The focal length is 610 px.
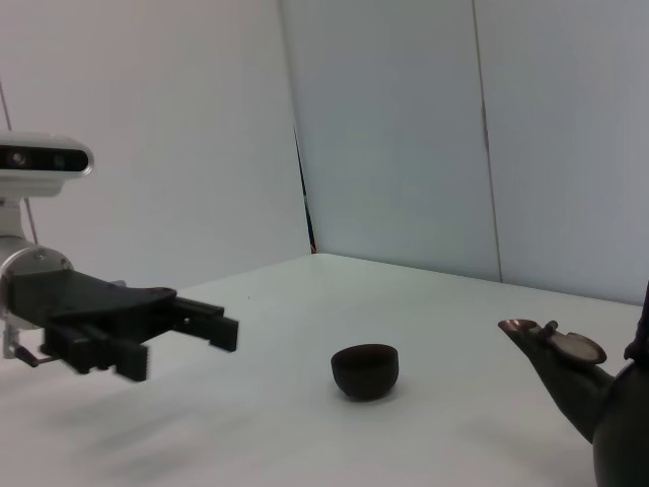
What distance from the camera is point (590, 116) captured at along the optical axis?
577mm

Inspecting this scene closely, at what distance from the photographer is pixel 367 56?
2.615 ft

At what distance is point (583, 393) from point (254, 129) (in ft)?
2.347

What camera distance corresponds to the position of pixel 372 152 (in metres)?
0.840

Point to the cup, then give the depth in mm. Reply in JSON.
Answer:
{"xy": [365, 370], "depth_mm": 444}

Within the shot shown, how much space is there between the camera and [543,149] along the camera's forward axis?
62.8 cm

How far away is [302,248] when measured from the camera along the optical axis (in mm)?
1010

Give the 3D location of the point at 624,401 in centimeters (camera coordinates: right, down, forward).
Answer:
(12.2, 6.5, 25.9)

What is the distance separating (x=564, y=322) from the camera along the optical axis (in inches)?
22.43

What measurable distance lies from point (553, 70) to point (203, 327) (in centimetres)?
41.8

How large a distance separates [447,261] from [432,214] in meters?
0.063

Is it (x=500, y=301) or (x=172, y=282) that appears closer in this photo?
(x=500, y=301)

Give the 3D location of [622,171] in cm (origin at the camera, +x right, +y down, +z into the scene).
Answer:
(26.6, -6.7, 56.7)

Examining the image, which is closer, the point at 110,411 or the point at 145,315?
the point at 145,315

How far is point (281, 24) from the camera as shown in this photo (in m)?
0.930

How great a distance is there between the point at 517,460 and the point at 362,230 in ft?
1.874

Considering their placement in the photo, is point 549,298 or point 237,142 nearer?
point 549,298

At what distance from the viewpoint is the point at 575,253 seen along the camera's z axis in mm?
630
